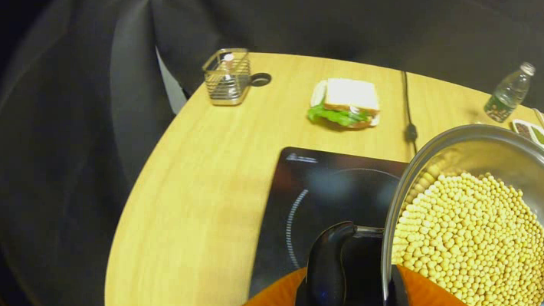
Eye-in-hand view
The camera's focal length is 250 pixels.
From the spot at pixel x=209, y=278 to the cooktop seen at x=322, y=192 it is 20 centimetres.
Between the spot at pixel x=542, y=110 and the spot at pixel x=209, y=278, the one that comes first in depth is the spot at pixel x=209, y=278.
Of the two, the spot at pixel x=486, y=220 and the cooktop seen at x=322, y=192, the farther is the cooktop seen at x=322, y=192.
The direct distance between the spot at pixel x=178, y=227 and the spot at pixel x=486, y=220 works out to 38 centimetres.
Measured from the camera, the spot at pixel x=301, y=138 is 42 centimetres away.
